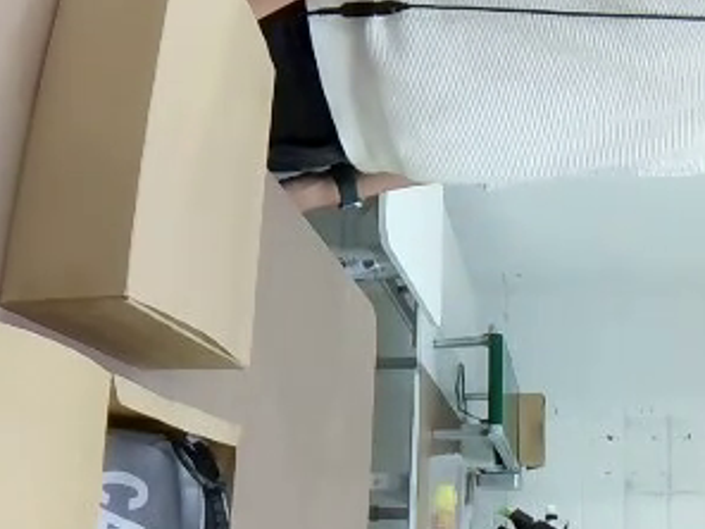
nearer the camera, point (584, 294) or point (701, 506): Point (701, 506)
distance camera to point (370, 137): 0.9 meters
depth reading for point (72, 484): 0.4 meters
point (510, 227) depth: 3.5 meters
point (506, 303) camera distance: 3.9 meters
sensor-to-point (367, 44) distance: 0.8 meters
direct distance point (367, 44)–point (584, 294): 3.1 meters
